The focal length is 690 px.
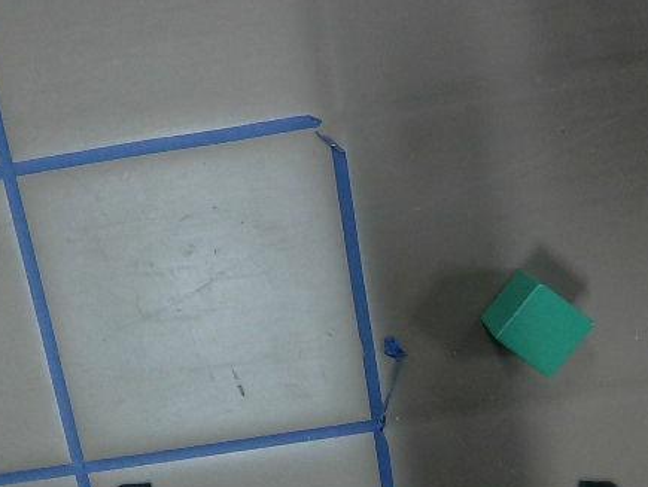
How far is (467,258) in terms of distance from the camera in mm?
515

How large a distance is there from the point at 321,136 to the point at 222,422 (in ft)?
0.77

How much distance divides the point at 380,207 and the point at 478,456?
0.699ft

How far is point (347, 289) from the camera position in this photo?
0.52 meters

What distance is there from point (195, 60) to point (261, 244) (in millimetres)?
140

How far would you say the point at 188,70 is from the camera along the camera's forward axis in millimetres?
489

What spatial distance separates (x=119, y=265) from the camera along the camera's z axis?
0.51 metres

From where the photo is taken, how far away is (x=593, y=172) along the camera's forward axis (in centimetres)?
50.4

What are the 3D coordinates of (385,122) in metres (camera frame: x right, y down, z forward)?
(0.044, -0.087, 0.496)

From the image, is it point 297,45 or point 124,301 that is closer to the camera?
point 297,45

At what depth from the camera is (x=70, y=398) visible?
21.00 inches

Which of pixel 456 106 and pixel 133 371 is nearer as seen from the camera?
pixel 456 106

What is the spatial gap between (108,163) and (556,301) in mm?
331

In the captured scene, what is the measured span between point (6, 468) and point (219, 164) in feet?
0.97

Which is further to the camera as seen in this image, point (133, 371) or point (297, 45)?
point (133, 371)

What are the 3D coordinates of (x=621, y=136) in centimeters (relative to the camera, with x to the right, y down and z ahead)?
(21.4, -7.7, 49.9)

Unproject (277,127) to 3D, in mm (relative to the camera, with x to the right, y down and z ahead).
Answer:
(-33, -84, 497)

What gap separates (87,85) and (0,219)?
0.12 meters

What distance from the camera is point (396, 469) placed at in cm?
54.6

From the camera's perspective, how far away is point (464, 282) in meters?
0.52

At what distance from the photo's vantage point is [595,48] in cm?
48.8
